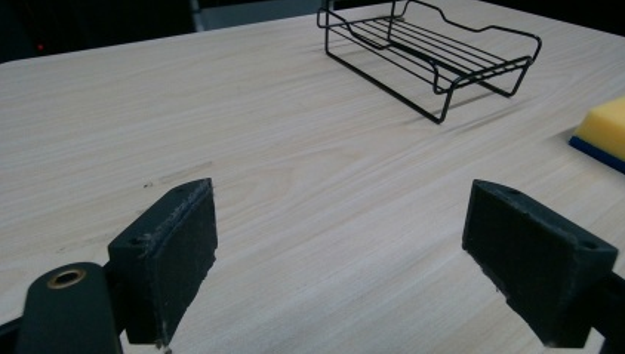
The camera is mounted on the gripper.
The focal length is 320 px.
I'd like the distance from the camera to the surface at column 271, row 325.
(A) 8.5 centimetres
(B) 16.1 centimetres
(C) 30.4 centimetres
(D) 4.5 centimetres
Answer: (B) 16.1 centimetres
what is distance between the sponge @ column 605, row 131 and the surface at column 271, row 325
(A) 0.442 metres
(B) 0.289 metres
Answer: (B) 0.289 metres
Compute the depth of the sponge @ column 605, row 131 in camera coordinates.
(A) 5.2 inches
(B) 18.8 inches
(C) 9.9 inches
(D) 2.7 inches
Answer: (C) 9.9 inches
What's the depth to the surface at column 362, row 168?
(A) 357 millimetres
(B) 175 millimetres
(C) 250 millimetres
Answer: (C) 250 millimetres
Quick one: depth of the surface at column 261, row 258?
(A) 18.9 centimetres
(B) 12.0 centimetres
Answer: (A) 18.9 centimetres
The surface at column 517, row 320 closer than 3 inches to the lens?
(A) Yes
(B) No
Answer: (B) No
